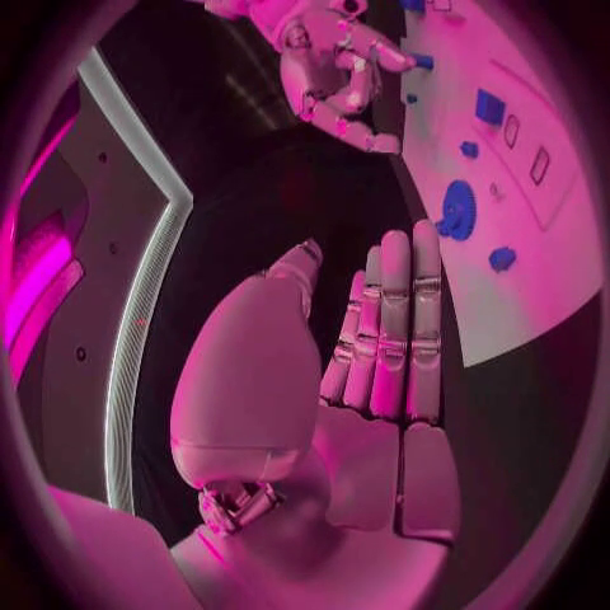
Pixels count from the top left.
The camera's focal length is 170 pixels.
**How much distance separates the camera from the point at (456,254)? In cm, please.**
18.2 cm, roughly.

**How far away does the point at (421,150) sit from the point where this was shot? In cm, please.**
I'd estimate 23.0 cm.

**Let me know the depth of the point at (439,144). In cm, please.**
About 16.6 cm from the camera.

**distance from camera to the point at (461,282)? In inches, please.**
The camera is 7.0 in from the point at (461,282).

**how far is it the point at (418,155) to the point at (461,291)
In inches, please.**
approx 9.1 in

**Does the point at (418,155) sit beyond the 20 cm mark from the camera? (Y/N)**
Y

